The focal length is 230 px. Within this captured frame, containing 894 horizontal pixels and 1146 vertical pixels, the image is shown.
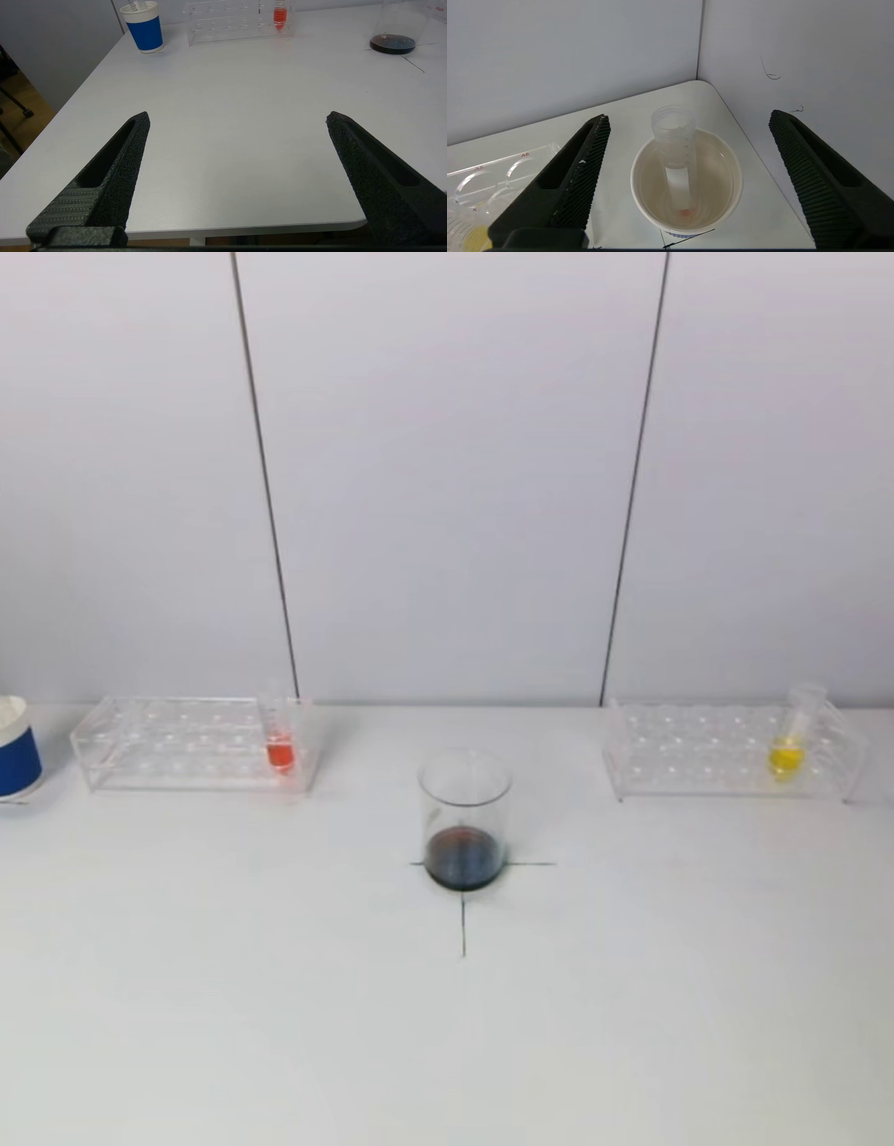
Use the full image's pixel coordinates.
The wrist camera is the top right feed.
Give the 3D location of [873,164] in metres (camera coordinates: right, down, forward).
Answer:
(0.122, 0.021, 0.136)

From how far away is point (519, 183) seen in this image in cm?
20.2

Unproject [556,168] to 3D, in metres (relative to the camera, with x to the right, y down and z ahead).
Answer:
(-0.045, 0.015, 0.087)

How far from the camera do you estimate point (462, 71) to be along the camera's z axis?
0.234 meters

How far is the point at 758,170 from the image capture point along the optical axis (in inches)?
10.12

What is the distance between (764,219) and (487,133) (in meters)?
0.357

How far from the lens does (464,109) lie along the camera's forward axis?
26.6 centimetres

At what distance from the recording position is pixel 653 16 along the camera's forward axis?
26.5cm

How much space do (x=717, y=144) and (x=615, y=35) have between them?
18.2 cm

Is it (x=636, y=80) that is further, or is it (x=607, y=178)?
(x=636, y=80)

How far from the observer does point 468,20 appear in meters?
0.204

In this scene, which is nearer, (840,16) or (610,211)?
(840,16)

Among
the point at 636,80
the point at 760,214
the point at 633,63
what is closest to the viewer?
the point at 760,214

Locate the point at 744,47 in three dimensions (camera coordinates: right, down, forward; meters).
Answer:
(0.072, -0.082, 0.227)

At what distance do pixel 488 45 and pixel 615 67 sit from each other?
13.1 cm

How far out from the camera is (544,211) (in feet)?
0.223

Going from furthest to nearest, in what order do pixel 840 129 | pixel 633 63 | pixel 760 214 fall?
1. pixel 633 63
2. pixel 760 214
3. pixel 840 129

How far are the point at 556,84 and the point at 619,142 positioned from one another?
10.7 centimetres

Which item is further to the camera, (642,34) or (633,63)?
(633,63)

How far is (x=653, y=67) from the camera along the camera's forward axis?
32.1cm

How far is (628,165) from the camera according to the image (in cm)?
26.4

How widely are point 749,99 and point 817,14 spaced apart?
0.113 m

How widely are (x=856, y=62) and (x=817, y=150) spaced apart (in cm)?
7.2
